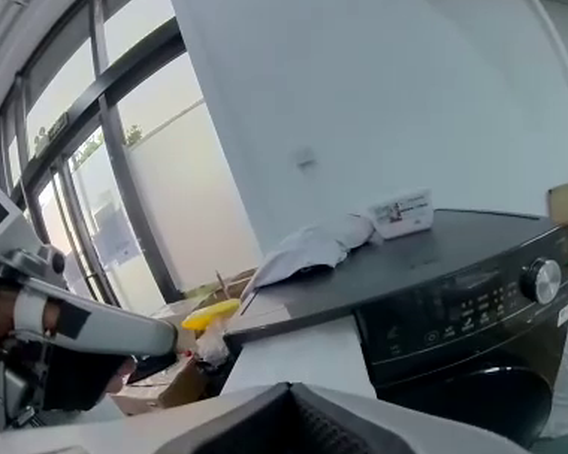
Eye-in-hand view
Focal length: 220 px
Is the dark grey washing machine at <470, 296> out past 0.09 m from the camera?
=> Yes
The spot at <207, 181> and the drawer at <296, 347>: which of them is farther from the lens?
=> The spot at <207, 181>
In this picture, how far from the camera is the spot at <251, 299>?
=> ~0.43 m
